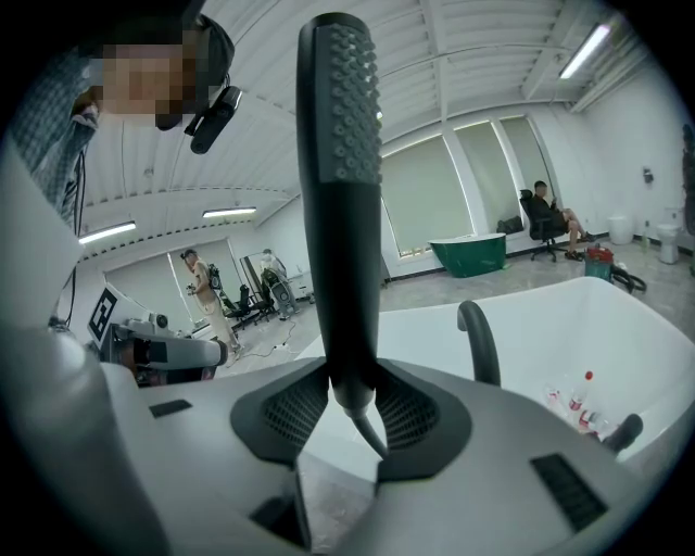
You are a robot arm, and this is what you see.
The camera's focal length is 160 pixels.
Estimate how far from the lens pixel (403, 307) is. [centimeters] 224.1 cm from the camera.
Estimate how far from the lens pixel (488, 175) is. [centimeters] 220.6 cm from the camera.
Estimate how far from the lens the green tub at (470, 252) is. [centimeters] 220.4 cm from the camera.
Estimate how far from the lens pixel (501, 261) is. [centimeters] 205.9 cm from the camera.
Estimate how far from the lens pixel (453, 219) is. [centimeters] 285.5 cm from the camera.
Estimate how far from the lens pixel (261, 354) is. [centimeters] 213.0 cm from the camera.
